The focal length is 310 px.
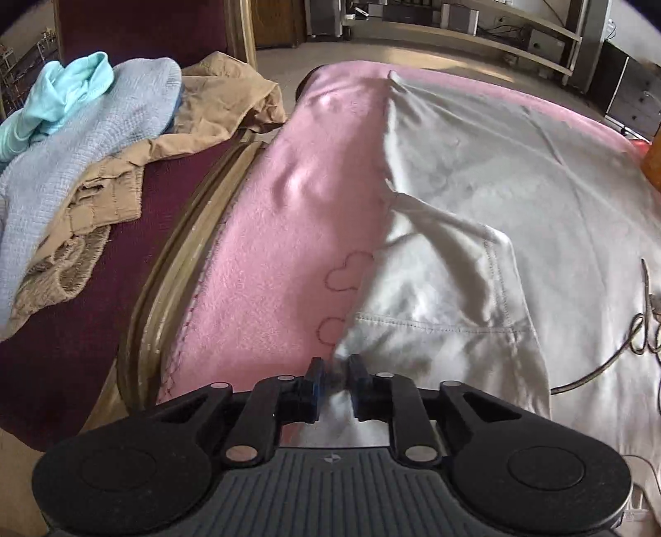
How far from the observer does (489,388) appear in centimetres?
14.6

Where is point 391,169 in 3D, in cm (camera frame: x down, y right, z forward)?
(-10.1, 4.8, 23.8)

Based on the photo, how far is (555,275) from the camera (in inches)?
7.20

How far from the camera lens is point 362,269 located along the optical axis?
197 millimetres

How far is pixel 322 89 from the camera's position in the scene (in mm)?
342

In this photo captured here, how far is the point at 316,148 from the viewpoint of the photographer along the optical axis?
10.55 inches

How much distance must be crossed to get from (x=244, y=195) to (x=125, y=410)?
0.623ft

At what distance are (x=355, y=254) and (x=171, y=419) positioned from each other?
0.513 feet

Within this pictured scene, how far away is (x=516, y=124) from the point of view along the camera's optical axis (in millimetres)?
306

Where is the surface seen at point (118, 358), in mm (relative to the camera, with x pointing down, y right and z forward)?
(43, -136, 156)

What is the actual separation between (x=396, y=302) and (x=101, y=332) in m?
0.176

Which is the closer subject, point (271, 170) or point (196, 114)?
point (196, 114)

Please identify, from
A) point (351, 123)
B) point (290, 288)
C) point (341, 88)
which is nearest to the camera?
point (290, 288)

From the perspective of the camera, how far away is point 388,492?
4.9 cm

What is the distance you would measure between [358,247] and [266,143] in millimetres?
173

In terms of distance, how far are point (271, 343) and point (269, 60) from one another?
6.433 ft

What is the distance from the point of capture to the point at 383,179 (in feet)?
0.769

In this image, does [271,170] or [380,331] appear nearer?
[380,331]

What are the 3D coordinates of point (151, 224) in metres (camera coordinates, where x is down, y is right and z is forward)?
(-0.045, -0.122, 0.176)

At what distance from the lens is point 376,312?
168 mm

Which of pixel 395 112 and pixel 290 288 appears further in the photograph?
pixel 395 112

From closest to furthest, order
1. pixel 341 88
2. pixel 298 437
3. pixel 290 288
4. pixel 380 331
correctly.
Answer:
pixel 298 437
pixel 380 331
pixel 290 288
pixel 341 88

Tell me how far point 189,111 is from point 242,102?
4.5 cm
